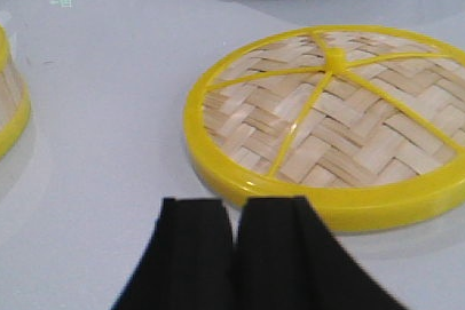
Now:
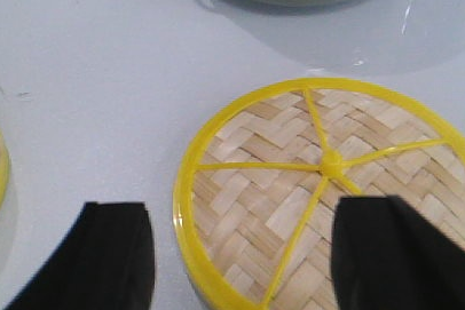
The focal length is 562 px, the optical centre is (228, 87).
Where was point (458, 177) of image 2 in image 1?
[464, 77]
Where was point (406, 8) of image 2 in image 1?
out of view
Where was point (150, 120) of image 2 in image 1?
[165, 73]
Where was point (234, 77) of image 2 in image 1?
[246, 40]
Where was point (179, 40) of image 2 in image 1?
[195, 20]
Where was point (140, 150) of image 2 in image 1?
[155, 93]
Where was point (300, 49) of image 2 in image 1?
[309, 19]
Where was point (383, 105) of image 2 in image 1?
[387, 36]
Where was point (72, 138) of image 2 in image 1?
[91, 89]
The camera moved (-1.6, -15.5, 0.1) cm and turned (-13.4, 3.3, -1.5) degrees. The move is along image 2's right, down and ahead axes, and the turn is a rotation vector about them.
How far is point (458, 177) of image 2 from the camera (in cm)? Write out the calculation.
In image 1: (464, 77)
Lens distortion: small
With the camera's turn undone = (464, 77) rotated by (13.4, -3.3, 1.5) degrees = (435, -50)
Shift in y = -50 - 177 = -227 px
Pixels from centre = -50 - 87 = -137 px
Depth = (focal length * move down - pixels from centre * move ahead) / shift = (562 * (-15.5) - (-137) * 0.1) / (-227) = (-8711 - (-13.7)) / (-227) = -8697.3 / (-227) = 38.3 cm
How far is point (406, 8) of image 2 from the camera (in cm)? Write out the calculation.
In image 1: out of view, so can't triangulate
Depth ≈ 55.0 cm
